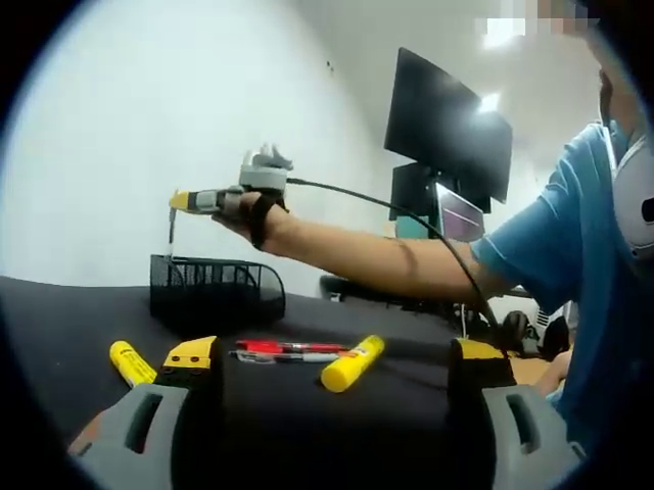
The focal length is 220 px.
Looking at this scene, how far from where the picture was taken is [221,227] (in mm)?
642

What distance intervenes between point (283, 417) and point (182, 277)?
20.1 cm

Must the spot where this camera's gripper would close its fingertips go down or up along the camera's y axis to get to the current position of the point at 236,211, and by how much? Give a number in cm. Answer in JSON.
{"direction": "up", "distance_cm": 9.3}

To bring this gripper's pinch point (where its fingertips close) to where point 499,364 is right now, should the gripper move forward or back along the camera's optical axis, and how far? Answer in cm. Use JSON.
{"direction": "back", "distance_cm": 6.1}

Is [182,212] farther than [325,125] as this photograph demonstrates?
No

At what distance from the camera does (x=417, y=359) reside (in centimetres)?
23.8

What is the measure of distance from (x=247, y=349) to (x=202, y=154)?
1.930 feet

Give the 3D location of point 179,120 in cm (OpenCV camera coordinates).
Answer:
(-43.3, -35.2, 42.3)

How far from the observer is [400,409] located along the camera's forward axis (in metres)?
0.136

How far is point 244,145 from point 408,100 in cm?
57.5

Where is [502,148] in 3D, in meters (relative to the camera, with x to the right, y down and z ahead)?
(0.667, -0.377, 0.583)

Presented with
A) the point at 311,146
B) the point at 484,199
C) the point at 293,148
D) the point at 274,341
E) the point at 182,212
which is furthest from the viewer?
the point at 311,146

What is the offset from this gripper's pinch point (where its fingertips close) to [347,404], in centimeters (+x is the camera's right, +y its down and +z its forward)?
(1.6, 8.6, 2.2)

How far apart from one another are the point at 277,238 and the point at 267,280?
2.130ft

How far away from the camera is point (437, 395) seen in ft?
0.494

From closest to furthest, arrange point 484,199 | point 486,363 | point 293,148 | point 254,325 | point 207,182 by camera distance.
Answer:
point 486,363
point 254,325
point 207,182
point 484,199
point 293,148

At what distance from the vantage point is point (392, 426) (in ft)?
0.379

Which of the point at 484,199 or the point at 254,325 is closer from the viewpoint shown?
the point at 254,325

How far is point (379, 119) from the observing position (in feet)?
6.342

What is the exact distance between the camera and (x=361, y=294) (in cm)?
121.6

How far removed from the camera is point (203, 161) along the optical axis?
0.543 m

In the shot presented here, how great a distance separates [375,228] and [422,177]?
137.5 centimetres

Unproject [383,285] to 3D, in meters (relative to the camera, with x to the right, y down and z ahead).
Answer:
(0.067, 0.052, 0.269)

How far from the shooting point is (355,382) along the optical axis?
187mm

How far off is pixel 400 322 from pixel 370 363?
0.234m

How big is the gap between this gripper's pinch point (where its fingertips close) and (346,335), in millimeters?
231

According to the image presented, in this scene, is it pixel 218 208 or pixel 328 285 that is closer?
pixel 218 208
